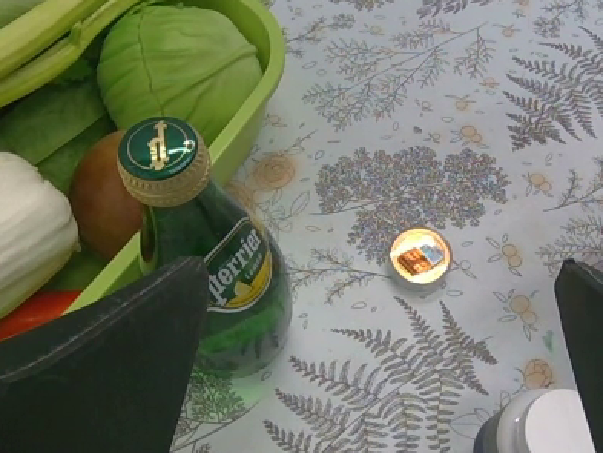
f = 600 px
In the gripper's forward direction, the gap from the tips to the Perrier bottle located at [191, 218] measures 5.0 centimetres.
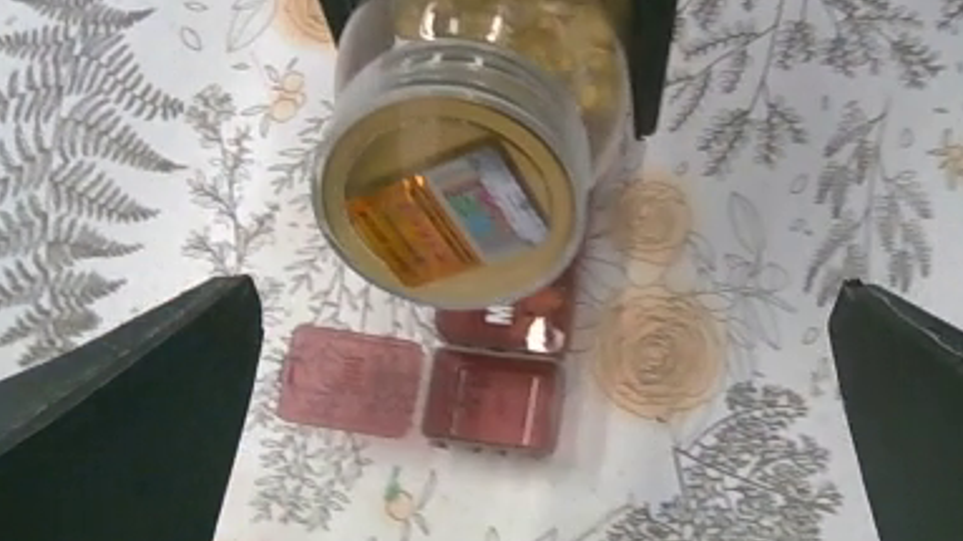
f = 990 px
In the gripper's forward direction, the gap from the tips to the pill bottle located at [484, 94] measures 2.0 centimetres.
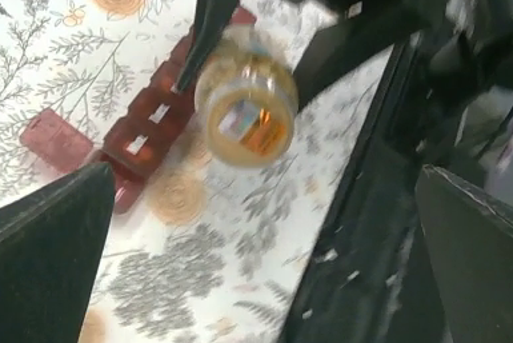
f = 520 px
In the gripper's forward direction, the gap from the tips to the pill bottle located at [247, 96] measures 6.4 centimetres.
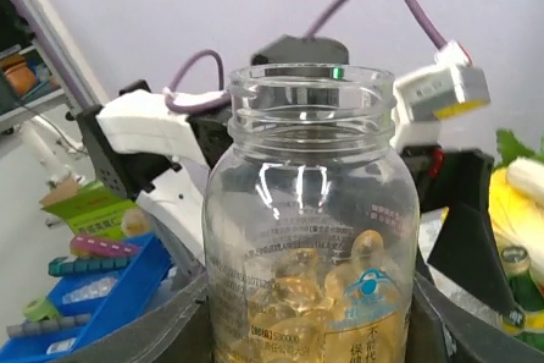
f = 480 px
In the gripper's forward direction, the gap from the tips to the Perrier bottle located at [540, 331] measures 14.0 centimetres.
